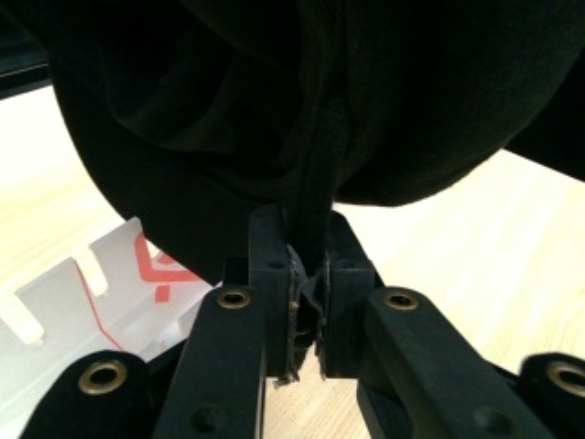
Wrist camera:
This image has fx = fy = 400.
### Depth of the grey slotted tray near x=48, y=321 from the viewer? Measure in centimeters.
18.5 centimeters

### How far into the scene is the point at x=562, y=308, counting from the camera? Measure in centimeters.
28.8 centimeters

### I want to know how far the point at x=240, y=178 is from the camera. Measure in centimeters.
16.6 centimeters

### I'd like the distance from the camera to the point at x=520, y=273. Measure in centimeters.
30.7 centimeters

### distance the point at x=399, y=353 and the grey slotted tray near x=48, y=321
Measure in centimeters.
18.6 centimeters

